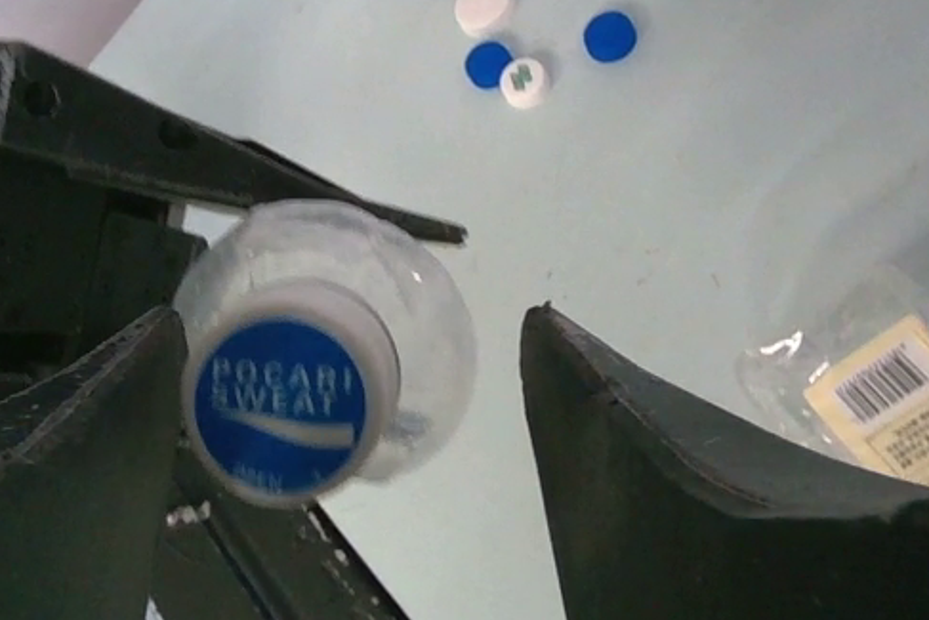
> In a mirror-image copy of this photo, is the blue cap seen at (607, 35) to the left or right of the white cap seen at (294, 361)?
left
> To look directly at the white cap seen at (294, 361), should a person sharing the camera's viewpoint turn right or left?
left
> In the camera's image, would moving the blue cap seen at (607, 35) straight to the left head it toward the bottle seen at (321, 308)?
yes
